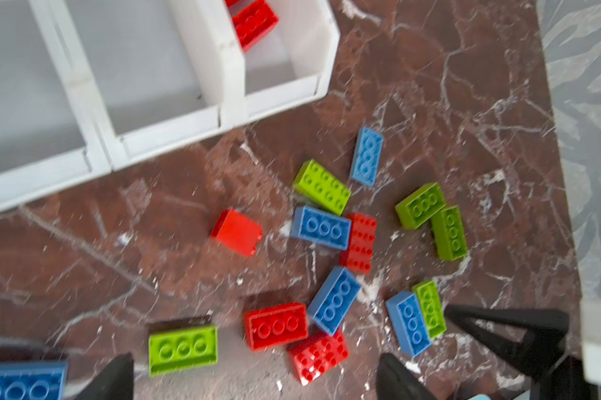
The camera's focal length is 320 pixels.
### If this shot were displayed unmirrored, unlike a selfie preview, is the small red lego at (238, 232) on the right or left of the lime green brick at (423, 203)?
Left

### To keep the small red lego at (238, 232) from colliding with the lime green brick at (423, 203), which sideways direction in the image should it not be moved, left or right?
Right

